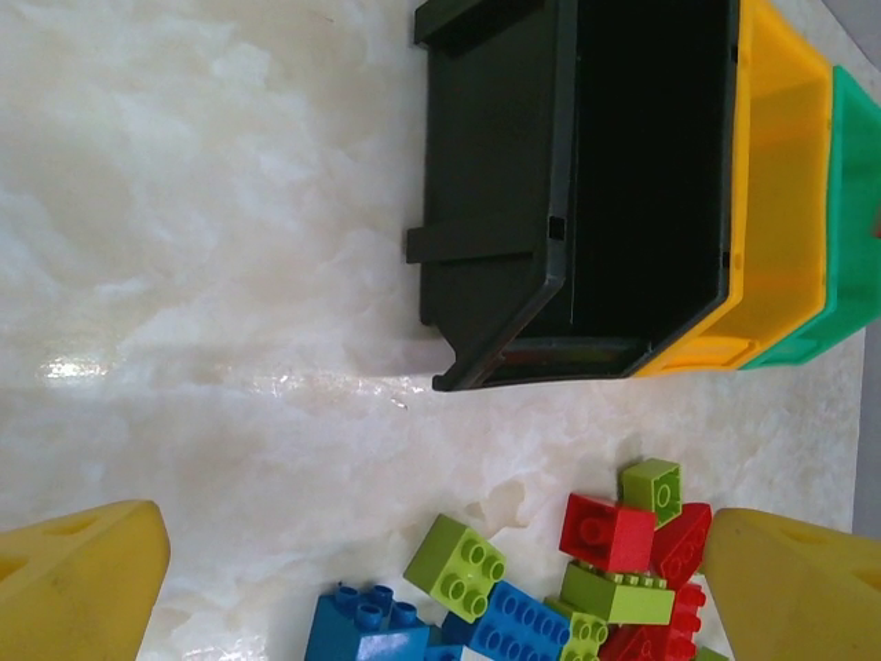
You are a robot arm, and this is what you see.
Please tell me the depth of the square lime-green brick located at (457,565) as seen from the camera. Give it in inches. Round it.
That's 9 in.
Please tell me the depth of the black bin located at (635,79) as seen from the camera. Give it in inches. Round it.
That's 10 in.
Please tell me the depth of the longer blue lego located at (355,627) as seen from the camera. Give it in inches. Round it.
That's 7 in.
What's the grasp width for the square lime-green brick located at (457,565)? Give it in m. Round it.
Approximately 0.04 m.
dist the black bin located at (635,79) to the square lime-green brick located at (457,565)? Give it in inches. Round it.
~9 in
